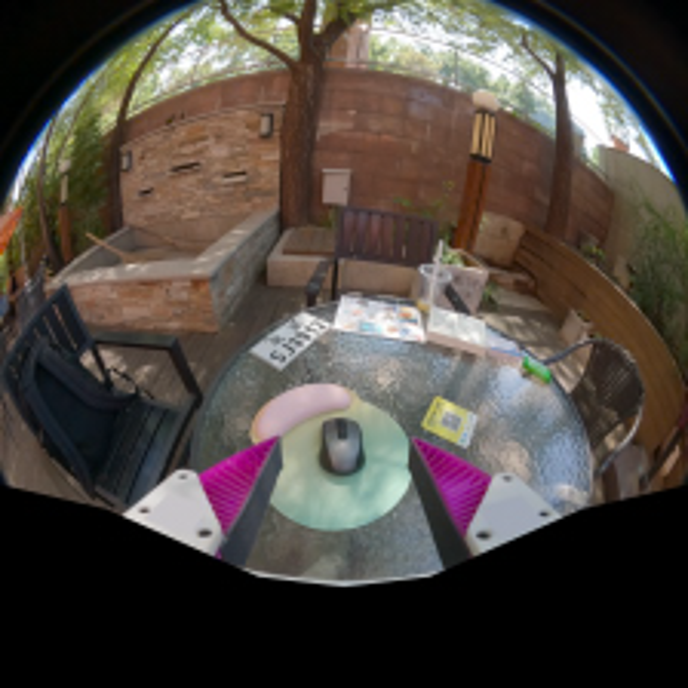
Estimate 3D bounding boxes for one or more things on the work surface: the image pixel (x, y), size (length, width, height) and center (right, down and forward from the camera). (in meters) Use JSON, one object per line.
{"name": "pink wrist rest", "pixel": [287, 410], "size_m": [0.166, 0.056, 0.028], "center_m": [-0.068, 0.102, 0.405]}

